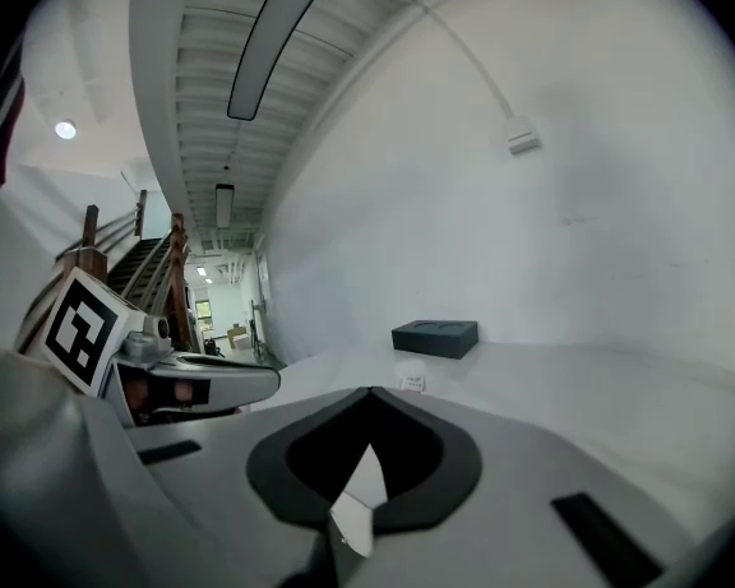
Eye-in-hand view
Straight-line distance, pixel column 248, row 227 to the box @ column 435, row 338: 351 cm.
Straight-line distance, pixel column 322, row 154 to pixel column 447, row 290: 123 cm.
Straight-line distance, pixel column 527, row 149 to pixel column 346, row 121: 100 cm.
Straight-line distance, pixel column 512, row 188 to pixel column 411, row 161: 39 cm.
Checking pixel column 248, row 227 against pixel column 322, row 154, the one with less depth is pixel column 322, row 154.
